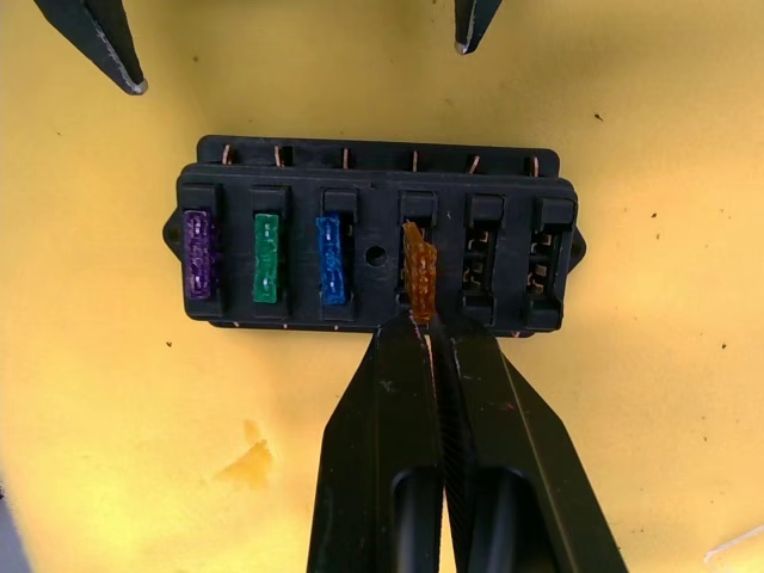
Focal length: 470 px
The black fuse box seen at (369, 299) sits 12 centimetres from the camera.
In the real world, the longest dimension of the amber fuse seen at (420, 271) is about 2 centimetres.
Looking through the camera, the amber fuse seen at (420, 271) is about 11 centimetres away.
